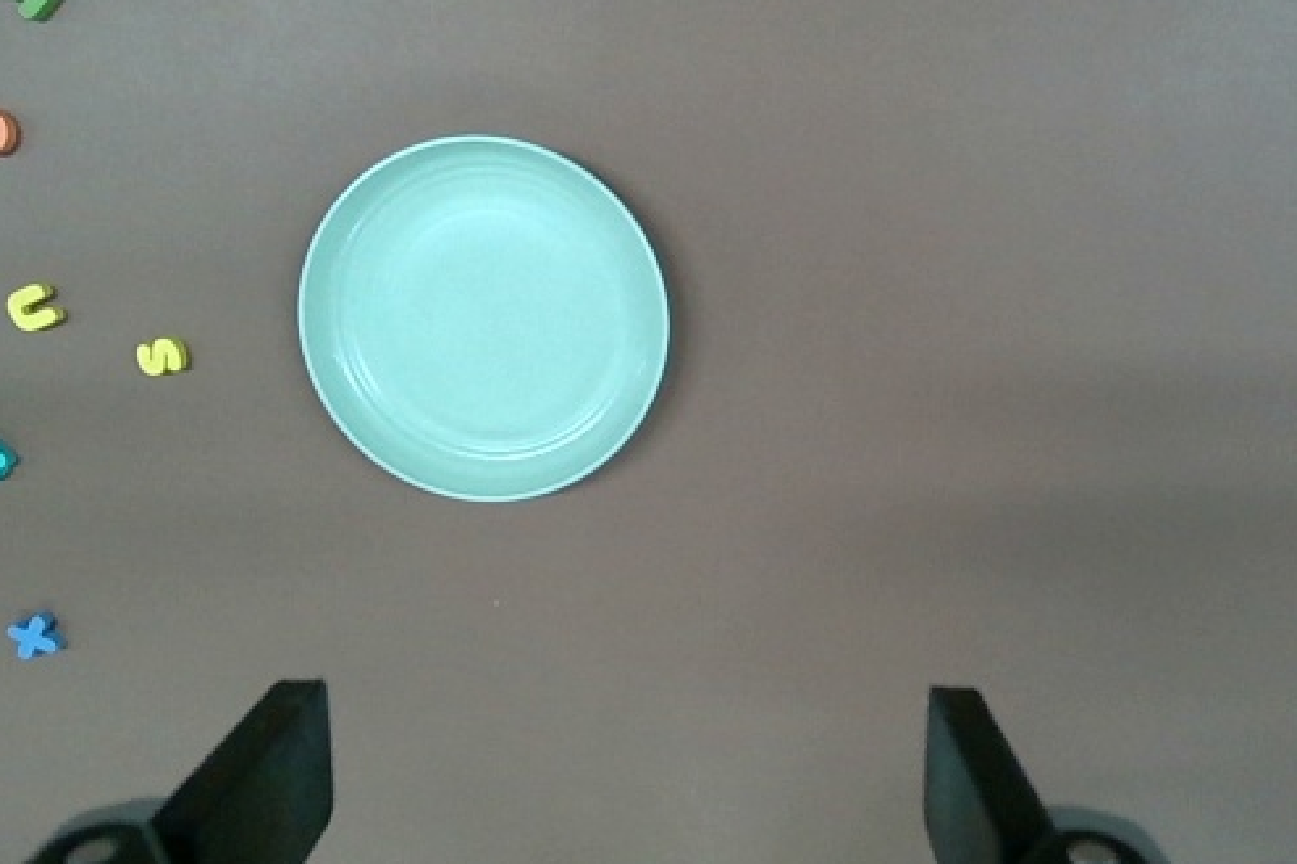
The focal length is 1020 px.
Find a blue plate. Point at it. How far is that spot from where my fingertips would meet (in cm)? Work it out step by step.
Where the fingertips would meet: pixel (638, 710), depth ~ 16.4 cm
Blue plate: pixel (484, 303), depth ~ 56.3 cm
Ahead = object depth - fingertip depth = 56.3 - 16.4 = 39.9 cm
Right of the fingertips ~ -11.1 cm
Down from the fingertips ~ -8.0 cm
Straight-line distance = sqrt(ahead**2 + right**2 + down**2) = sqrt(39.9**2 + (-11.1)**2 + (-8.0)**2) = 42.2 cm
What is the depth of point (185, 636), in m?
0.611
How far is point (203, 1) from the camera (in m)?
0.540
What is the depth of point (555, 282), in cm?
56.0
